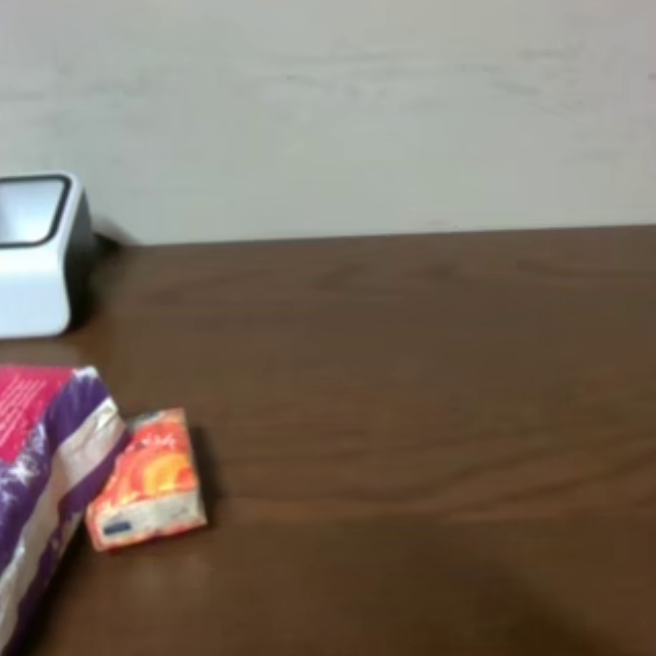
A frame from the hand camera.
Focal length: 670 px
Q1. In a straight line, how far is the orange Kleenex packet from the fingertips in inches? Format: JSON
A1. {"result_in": 8.6}

